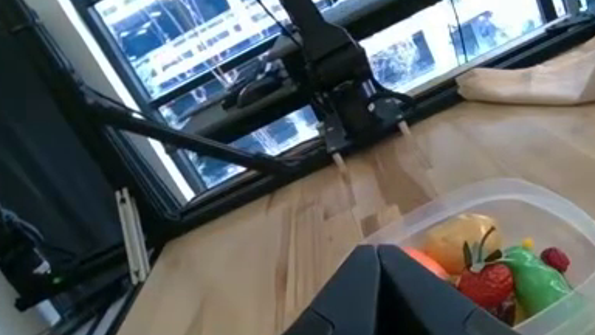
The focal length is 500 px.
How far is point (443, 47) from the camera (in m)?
3.416
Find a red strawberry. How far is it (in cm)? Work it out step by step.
Pixel: (484, 286)
Endpoints: (476, 271), (505, 300)
Size in pixels = √((505 - 476)² + (300 - 271)²) = 41 px
Physical size ≈ 2.5 cm
Depth = focal length × physical size / size in pixels = 500 × 2.5 / 41 = 30.5 cm
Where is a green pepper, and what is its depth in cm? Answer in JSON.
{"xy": [538, 281], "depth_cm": 29.0}
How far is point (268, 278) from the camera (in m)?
0.539
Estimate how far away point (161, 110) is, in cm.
343.9
